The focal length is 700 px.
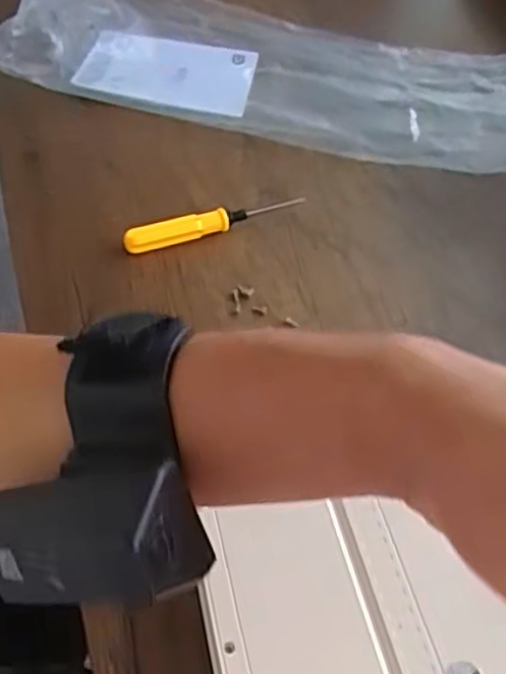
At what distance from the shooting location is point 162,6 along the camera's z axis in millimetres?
641

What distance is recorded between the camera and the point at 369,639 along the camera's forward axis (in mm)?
277

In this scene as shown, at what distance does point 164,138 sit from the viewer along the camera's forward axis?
52.6 centimetres

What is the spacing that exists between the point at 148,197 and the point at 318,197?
0.122 metres

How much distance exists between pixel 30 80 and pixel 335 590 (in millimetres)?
463

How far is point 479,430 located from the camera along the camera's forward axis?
0.518ft

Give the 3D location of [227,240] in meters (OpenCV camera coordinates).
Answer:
(-0.017, -0.065, 0.473)

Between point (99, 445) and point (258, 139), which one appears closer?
point (99, 445)

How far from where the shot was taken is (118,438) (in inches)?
8.22

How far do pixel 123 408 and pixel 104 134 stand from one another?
1.192 ft

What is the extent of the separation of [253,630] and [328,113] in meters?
0.408

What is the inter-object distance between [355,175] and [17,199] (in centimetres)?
25.0

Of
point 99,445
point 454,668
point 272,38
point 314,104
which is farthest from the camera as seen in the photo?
point 272,38

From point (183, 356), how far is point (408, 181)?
0.355m

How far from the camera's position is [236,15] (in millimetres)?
657

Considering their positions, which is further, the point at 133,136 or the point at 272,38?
the point at 272,38

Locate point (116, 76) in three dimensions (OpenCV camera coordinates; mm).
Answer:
(-110, -210, 560)

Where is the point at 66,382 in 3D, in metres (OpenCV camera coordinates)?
(-0.058, 0.014, 0.215)

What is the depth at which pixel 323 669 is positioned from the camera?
0.275m

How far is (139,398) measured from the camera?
0.682 feet

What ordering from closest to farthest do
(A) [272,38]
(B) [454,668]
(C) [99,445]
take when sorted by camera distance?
(C) [99,445], (B) [454,668], (A) [272,38]

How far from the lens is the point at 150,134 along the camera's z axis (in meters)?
0.526

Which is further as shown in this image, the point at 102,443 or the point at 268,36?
the point at 268,36
